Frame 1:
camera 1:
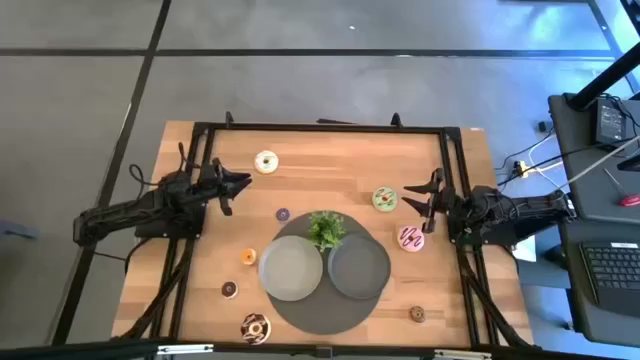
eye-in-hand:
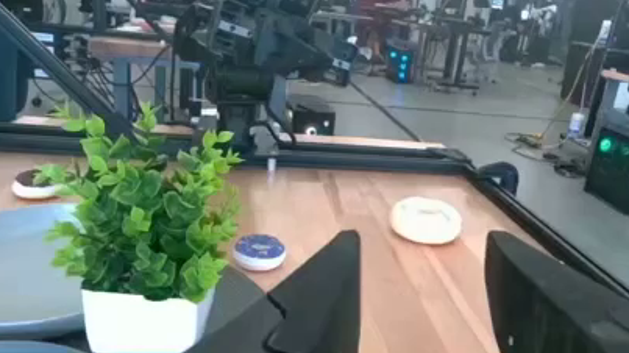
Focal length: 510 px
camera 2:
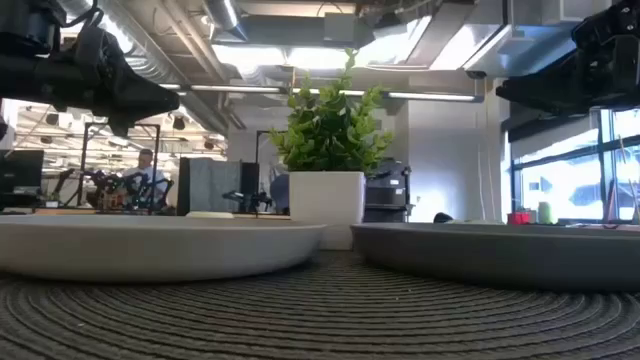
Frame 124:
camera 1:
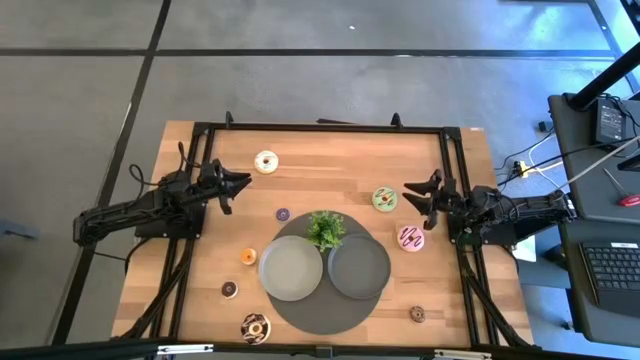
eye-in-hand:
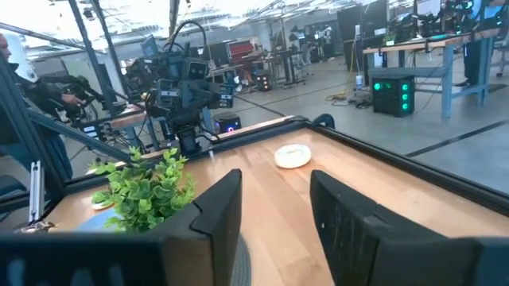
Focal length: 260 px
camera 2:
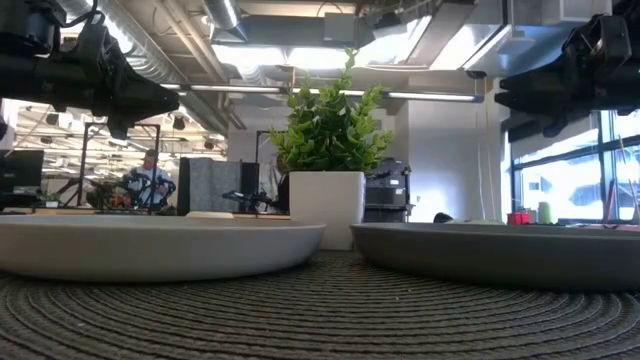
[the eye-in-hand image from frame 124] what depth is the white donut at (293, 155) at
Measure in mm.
571 mm.

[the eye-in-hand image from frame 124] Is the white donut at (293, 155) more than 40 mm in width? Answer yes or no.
Yes.

